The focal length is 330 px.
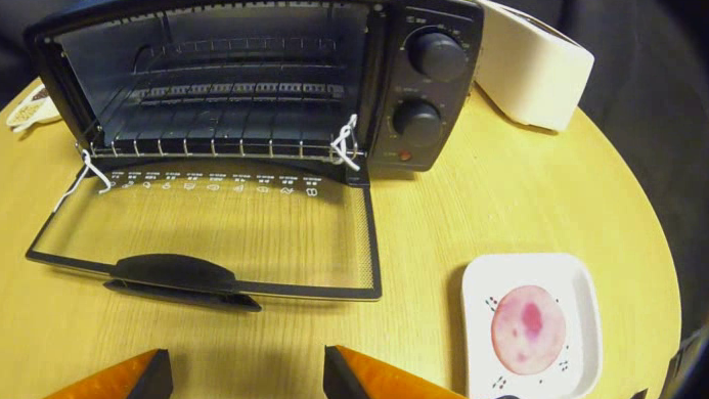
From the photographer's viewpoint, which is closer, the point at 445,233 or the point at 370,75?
the point at 370,75

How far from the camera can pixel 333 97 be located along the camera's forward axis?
0.321m

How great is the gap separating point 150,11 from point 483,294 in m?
0.340

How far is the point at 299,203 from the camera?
0.302m

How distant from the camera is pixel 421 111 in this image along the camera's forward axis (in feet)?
0.812

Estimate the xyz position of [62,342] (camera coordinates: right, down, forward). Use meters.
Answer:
(-0.222, 0.134, 0.168)

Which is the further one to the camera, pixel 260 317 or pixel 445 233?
pixel 445 233

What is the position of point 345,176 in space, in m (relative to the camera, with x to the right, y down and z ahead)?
(-0.007, -0.022, 0.285)

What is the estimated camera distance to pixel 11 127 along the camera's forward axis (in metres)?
0.319

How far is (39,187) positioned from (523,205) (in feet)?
1.806

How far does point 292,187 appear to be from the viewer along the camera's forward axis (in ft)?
1.025

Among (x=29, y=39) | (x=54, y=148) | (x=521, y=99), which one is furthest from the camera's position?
(x=521, y=99)

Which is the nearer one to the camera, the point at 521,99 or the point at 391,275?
the point at 391,275

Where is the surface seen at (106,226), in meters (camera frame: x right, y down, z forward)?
(-0.228, 0.027, 0.250)

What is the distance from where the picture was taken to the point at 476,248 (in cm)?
29.6

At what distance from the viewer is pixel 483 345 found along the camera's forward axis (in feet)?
0.755

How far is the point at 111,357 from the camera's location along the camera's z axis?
0.575ft

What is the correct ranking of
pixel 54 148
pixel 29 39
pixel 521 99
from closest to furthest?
pixel 29 39
pixel 54 148
pixel 521 99

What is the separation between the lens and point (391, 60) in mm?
221

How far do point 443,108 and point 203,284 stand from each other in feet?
0.760

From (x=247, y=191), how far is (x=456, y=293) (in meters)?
0.214

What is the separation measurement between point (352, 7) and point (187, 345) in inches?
11.45

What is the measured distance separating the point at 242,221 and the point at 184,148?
0.089m
